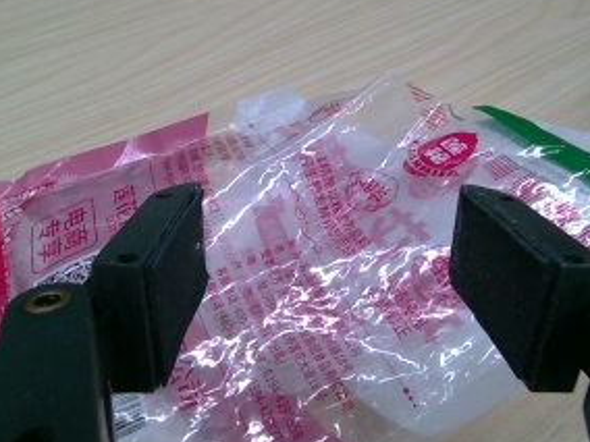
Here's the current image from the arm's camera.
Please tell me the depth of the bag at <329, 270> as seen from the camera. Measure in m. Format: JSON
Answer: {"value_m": 0.148}
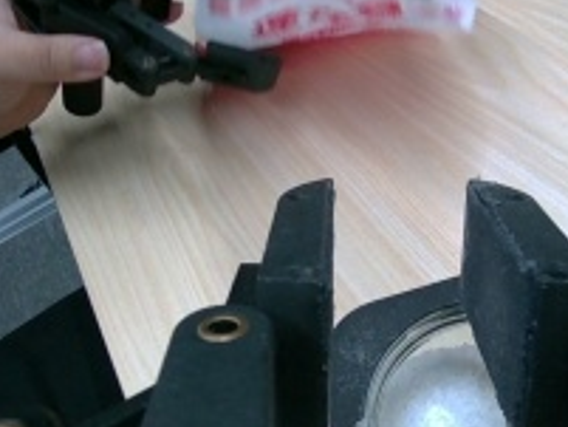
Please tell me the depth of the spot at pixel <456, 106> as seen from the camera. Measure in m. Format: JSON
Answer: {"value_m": 0.317}
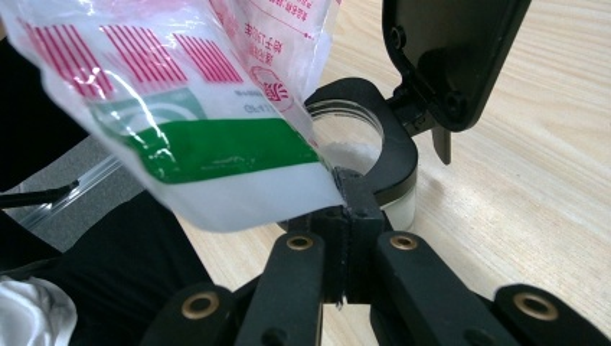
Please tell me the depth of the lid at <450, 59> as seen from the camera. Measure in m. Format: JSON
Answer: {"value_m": 0.113}
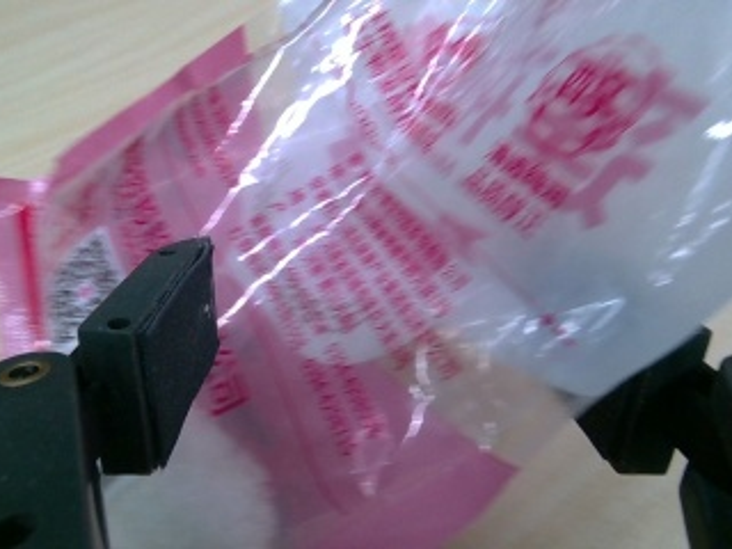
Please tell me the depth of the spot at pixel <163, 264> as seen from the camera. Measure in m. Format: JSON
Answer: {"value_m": 0.084}
